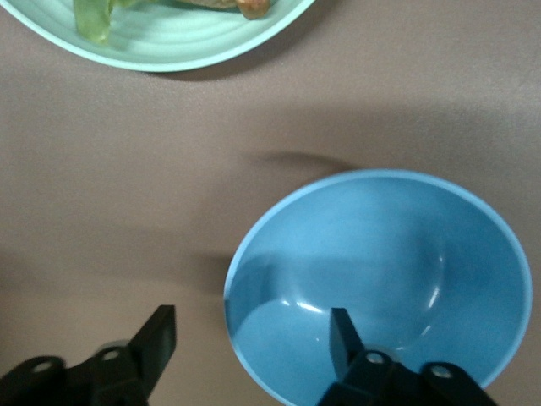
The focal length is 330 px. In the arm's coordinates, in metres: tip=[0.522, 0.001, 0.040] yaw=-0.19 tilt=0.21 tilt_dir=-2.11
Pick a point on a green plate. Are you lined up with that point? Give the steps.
Green plate: at (166, 35)
Going straight down, the gripper lands at: (255, 316)
Error right in the picture ~ -0.043 m
Error up in the picture ~ 0.143 m
Picture right, in the arm's axes = (cos(yaw), sin(yaw)) = (cos(-0.19), sin(-0.19)) = (0.982, -0.189)
Picture up, in the arm's axes = (-sin(yaw), cos(yaw)) = (0.189, 0.982)
Move = error right * picture right + error up * picture up = -0.043 * (0.982, -0.189) + 0.143 * (0.189, 0.982) = (-0.015, 0.149) m
Goal = tip + move = (0.522, 0.001) + (-0.015, 0.149) = (0.507, 0.150) m
Distance to move = sqrt((-0.015)**2 + 0.149**2) = 0.150 m
Lined up (within 0.02 m)? 0.150 >= 0.02, so no
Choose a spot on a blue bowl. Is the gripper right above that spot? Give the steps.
Blue bowl: at (401, 249)
Going straight down, the gripper lands at: (255, 316)
Error right in the picture ~ 0.081 m
Error up in the picture ~ 0.028 m
Picture right, in the arm's axes = (cos(yaw), sin(yaw)) = (cos(-0.19), sin(-0.19)) = (0.982, -0.189)
Picture up, in the arm's axes = (-sin(yaw), cos(yaw)) = (0.189, 0.982)
Move = error right * picture right + error up * picture up = 0.081 * (0.982, -0.189) + 0.028 * (0.189, 0.982) = (0.085, 0.012) m
Goal = tip + move = (0.522, 0.001) + (0.085, 0.012) = (0.607, 0.013) m
Distance to move = sqrt(0.085**2 + 0.012**2) = 0.086 m
Lined up (within 0.02 m)? 0.086 >= 0.02, so no
